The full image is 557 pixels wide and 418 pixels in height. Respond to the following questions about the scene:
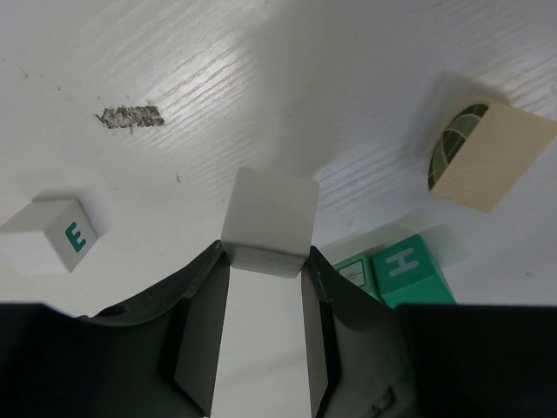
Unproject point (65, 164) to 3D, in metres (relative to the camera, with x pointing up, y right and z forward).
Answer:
(0.025, -0.110, 0.175)

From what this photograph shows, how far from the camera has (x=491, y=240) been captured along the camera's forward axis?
0.600ft

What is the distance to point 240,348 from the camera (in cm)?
25.2

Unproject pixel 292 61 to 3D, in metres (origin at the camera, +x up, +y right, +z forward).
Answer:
(0.062, 0.006, 0.140)

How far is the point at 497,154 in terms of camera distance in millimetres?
134

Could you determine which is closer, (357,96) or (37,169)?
(357,96)

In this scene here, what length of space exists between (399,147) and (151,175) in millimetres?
123

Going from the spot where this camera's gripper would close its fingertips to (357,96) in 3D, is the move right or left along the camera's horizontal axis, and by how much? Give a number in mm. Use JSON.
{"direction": "right", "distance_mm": 40}

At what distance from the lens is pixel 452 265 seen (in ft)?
0.638

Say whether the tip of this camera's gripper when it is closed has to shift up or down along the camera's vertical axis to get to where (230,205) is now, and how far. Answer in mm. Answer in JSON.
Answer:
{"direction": "up", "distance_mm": 19}

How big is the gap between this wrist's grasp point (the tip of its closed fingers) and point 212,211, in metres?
0.049

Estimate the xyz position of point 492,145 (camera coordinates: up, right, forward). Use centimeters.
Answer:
(2.6, 8.3, 13.2)

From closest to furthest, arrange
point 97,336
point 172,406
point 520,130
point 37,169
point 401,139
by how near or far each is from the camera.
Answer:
1. point 97,336
2. point 172,406
3. point 520,130
4. point 401,139
5. point 37,169

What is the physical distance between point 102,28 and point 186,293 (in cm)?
11.9

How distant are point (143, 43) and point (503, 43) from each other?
0.144 m

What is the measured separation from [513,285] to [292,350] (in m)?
0.149

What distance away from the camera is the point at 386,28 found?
0.131 m

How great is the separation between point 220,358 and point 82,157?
0.175 m

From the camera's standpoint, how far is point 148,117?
15.8 cm

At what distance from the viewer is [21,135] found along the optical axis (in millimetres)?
167

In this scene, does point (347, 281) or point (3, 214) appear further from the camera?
point (3, 214)

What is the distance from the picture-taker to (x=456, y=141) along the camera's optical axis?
0.139 metres

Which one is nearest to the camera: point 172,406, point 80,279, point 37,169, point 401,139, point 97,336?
point 97,336

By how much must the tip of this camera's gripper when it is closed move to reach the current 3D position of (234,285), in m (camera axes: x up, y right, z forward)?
(-0.029, -0.022, 0.066)

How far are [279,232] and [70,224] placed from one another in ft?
0.419

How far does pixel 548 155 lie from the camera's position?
0.507 feet
